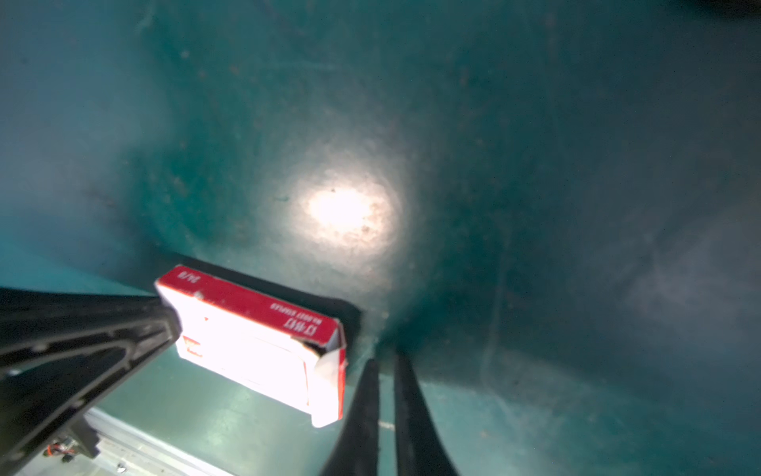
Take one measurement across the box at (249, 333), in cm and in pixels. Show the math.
Physical size ~ 7.5 cm
Edge pixels: (155, 285), (344, 382)
Size in the image = sqrt((344 - 155)**2 + (382 - 285)**2) = 212 px
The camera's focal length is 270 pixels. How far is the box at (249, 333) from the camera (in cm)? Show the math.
Distance = focal length * physical size / size in the image = 270 * 7.5 / 212 = 9.6 cm
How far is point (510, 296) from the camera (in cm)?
7.2
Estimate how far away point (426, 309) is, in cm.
8.2
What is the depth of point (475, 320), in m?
0.078
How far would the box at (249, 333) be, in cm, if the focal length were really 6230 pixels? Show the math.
Distance = focal length * physical size / size in the image = 6230 * 7.5 / 212 = 220.4 cm
